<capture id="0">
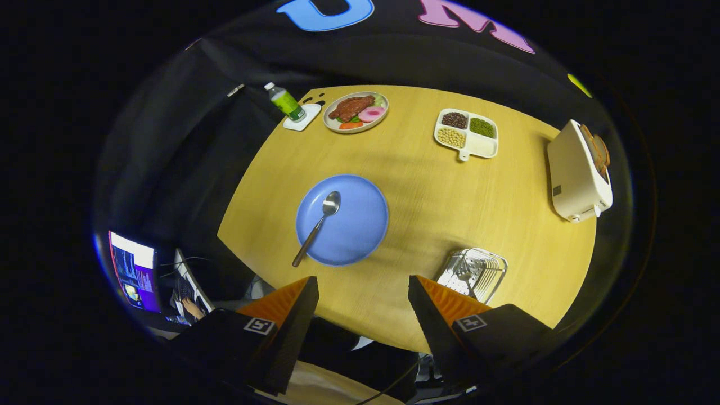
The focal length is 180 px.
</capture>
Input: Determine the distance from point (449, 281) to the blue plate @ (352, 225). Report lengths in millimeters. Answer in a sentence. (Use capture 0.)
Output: They're about 217 mm apart.
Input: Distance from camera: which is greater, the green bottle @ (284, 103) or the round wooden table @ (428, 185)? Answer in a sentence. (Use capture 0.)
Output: I'd go with the green bottle.
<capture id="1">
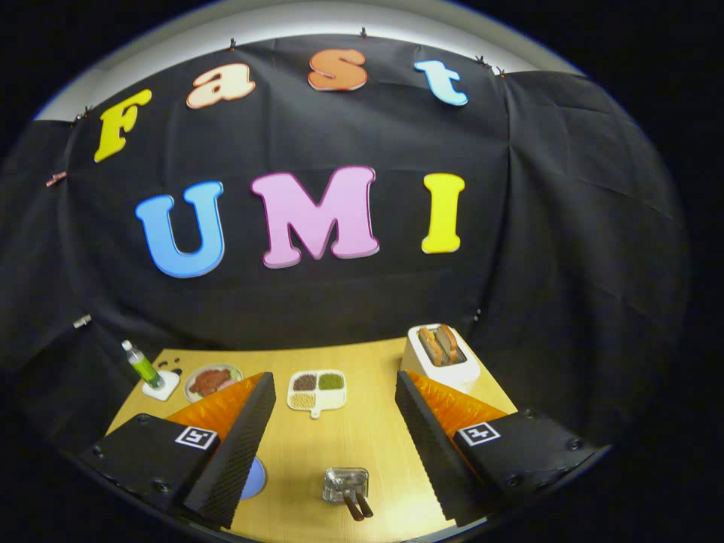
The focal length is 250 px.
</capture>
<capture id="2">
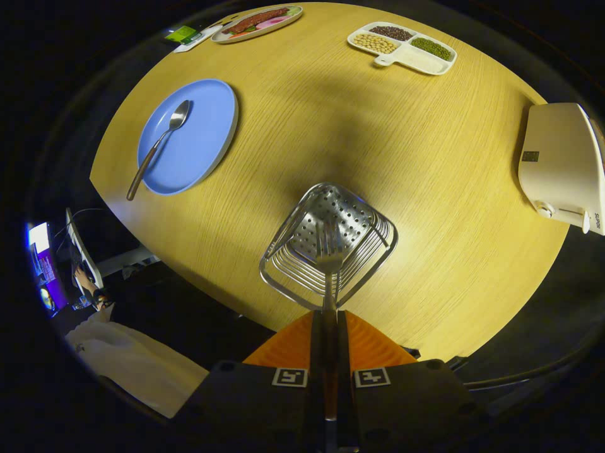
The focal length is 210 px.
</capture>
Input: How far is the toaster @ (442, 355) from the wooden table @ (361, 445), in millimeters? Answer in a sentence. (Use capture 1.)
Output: My estimate is 288 mm.
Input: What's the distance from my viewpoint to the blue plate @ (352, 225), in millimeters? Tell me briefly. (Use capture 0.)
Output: Close to 364 mm.
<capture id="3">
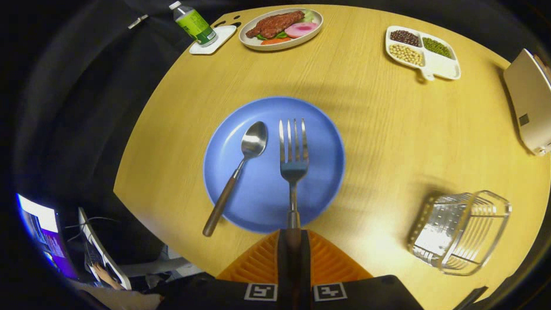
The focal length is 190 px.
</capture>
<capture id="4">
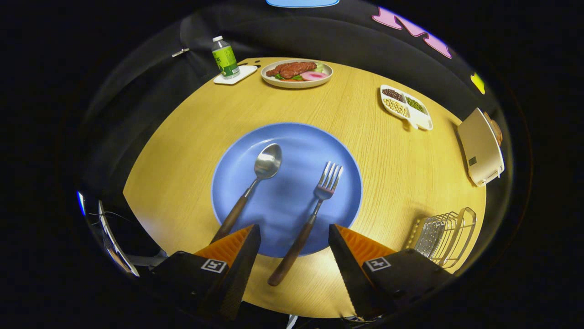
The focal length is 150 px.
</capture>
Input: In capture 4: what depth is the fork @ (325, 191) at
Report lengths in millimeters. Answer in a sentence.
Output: It's roughly 194 mm from the lens.
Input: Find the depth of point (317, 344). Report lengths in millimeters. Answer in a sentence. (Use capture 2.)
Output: I'd estimate 92 mm.
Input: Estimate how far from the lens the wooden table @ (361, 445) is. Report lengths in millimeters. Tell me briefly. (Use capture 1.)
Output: Estimated at 409 mm.
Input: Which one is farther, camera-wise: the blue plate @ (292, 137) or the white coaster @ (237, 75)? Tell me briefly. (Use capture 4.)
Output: The white coaster, by depth.
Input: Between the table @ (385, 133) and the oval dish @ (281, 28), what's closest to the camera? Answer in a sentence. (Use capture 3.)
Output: I'd say the table.
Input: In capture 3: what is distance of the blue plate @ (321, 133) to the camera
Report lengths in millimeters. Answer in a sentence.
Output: That's 253 mm.
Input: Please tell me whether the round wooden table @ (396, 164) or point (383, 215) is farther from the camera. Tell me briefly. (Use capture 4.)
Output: Probably the round wooden table @ (396, 164).
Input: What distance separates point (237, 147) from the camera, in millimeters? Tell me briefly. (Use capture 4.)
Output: Roughly 209 mm from the viewpoint.
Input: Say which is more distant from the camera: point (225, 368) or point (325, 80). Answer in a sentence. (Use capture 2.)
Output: Point (325, 80) is the farther one.
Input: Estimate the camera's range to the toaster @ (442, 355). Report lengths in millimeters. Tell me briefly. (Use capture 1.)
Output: Approximately 471 mm.
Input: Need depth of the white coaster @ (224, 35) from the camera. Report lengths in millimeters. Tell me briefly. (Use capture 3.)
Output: Roughly 441 mm.
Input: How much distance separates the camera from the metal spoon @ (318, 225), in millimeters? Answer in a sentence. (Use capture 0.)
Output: It's 371 mm away.
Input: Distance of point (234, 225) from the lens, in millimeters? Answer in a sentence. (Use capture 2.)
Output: It's 264 mm away.
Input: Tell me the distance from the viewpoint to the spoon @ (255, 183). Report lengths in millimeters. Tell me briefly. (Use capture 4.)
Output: 199 mm from the camera.
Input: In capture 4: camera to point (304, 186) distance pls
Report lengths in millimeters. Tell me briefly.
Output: 202 mm.
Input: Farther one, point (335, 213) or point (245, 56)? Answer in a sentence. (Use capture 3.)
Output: That would be point (245, 56).
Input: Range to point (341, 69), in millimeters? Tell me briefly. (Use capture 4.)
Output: Close to 386 mm.
